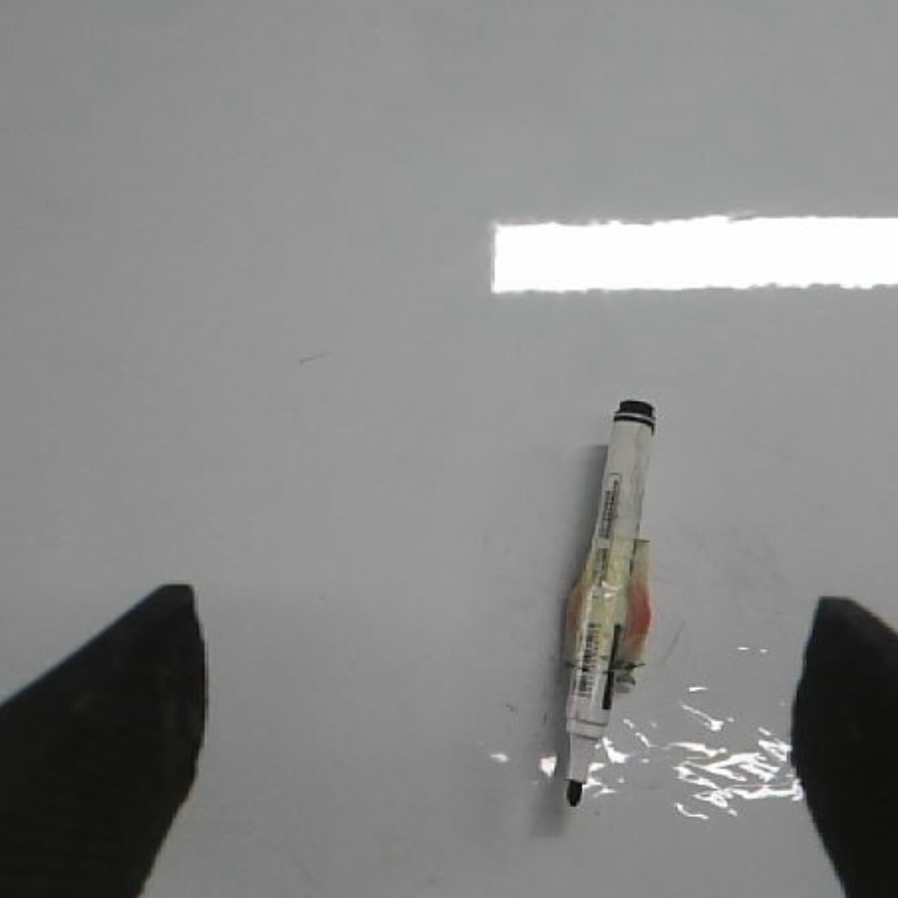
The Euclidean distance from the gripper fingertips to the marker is 21.9 centimeters.
